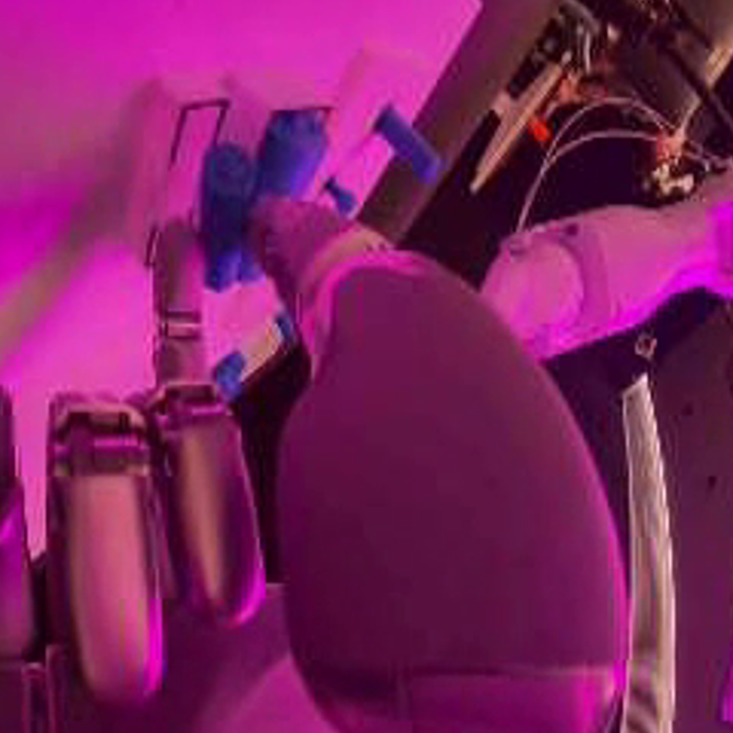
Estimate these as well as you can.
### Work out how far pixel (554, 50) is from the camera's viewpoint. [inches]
Depth: 51.3 in.

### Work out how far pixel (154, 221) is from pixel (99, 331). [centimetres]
My estimate is 5.9 cm.

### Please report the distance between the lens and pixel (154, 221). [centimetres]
I'd estimate 11.8 cm.

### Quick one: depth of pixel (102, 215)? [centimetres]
11.0 cm or so.

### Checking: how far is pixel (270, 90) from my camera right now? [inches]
I'd say 4.9 in.

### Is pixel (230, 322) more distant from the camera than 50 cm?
nope

